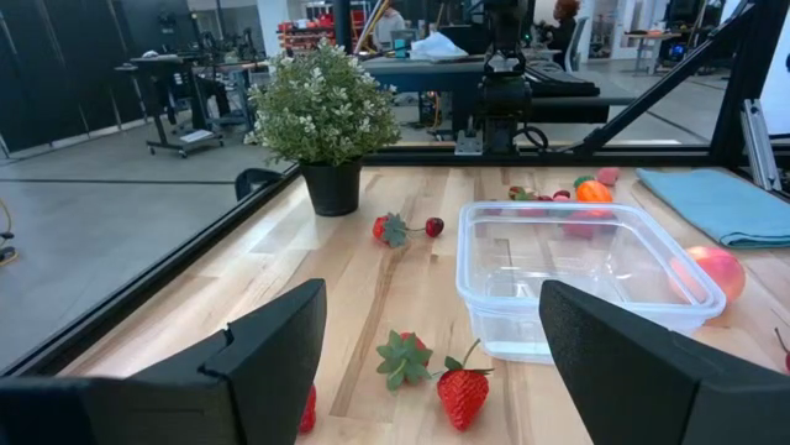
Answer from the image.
If this image loads line by line from the bottom up, which of the small red fruit near [435, 224] or the strawberry near [462, 387] appears on screen first? the strawberry
If this photo were mirrored left-to-right, would the potted plant near [325, 122] appear on the right or left of the strawberry near [462, 387]? right
If the photo is revealed on screen with a downward wipe, which of the potted plant near [325, 122] or the small red fruit near [435, 224] shows up first? the potted plant
Would pushing the potted plant near [325, 122] away from the strawberry near [462, 387] send it rightward in this image? no
First claim: the potted plant near [325, 122] is not nearer the camera than the strawberry near [462, 387]. Second claim: the strawberry near [462, 387] is not nearer the camera than the potted plant near [325, 122]. Which is mistaken, the second claim or the first claim? the second claim
